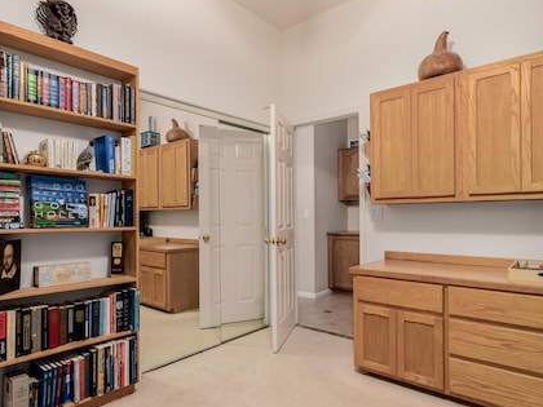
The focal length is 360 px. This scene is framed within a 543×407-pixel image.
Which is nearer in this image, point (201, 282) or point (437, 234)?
point (437, 234)

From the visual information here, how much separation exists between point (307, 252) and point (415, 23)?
302cm

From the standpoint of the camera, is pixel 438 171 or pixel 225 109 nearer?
pixel 438 171

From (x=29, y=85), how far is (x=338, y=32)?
2.79 m

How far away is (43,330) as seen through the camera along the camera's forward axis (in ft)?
6.36

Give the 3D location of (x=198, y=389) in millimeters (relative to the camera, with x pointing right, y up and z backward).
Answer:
(-494, -1259, -2351)

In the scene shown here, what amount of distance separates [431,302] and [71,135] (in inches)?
99.2

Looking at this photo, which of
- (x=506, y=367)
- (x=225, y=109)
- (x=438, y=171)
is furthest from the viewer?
(x=225, y=109)

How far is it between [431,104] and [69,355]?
293cm

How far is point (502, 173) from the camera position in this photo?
2375 mm

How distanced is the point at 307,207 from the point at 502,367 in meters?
3.34

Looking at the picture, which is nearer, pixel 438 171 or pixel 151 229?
pixel 438 171

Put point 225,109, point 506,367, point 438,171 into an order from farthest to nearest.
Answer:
point 225,109 > point 438,171 > point 506,367

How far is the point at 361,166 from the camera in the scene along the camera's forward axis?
11.1ft

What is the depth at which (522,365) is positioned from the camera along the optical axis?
6.32 ft

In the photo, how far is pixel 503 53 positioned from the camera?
8.88 feet

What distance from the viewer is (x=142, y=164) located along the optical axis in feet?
11.0

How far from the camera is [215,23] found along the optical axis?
11.1 feet

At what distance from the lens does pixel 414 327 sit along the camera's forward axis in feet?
7.63

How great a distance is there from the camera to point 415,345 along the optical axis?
231 cm

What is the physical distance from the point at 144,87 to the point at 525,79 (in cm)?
258

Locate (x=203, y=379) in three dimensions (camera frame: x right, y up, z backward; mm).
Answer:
(-489, -1267, -2509)

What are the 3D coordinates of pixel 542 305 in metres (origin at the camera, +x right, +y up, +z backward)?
(1.42, -0.54, -1.89)
